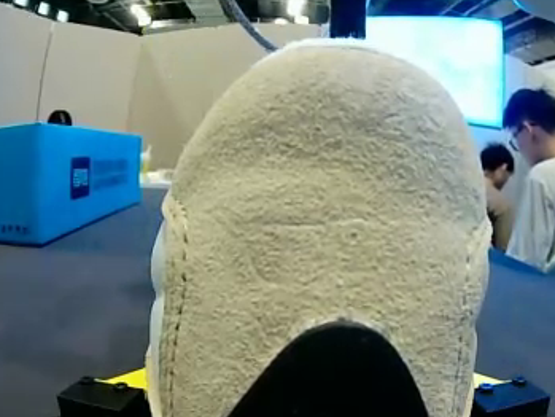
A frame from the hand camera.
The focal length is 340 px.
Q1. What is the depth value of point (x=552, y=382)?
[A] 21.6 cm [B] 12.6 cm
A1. [B]

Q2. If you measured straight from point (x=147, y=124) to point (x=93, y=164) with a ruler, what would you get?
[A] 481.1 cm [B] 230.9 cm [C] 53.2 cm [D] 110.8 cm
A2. [B]

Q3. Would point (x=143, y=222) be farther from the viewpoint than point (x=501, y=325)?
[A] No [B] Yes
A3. [B]

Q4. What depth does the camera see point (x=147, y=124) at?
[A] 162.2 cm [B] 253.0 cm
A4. [B]

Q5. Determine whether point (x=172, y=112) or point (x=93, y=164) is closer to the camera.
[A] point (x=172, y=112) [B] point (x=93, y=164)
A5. [B]

